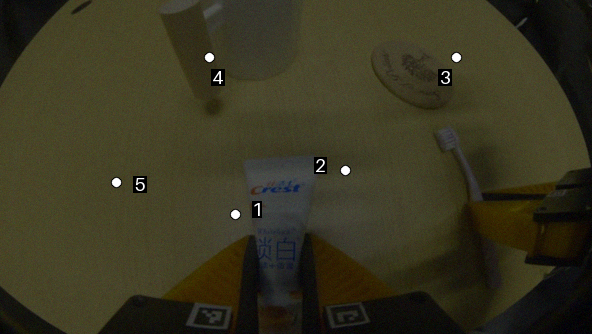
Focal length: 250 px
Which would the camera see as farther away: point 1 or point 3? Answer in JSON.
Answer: {"result": "point 3"}
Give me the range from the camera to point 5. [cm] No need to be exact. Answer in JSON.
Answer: {"result_cm": 16}
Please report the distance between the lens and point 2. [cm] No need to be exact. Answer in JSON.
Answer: {"result_cm": 17}
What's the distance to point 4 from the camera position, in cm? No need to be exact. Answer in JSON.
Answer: {"result_cm": 12}
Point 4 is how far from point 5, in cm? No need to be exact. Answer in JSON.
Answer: {"result_cm": 13}
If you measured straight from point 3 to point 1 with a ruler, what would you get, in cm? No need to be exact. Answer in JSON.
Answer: {"result_cm": 33}
